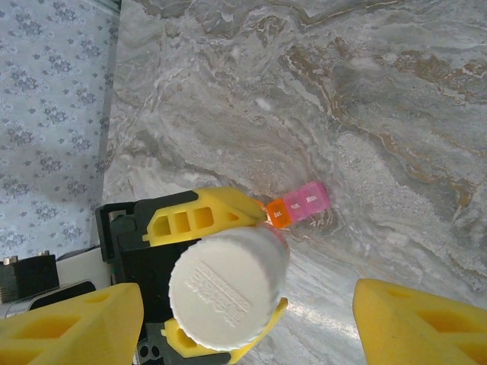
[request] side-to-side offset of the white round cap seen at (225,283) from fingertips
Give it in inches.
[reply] The TCP must translate sideways to align with the white round cap seen at (225,283), by 0.3 in to the left.
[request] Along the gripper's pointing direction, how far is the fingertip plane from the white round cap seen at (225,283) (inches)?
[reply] The along-axis distance from the fingertips to the white round cap seen at (225,283) works out to 0.6 in.
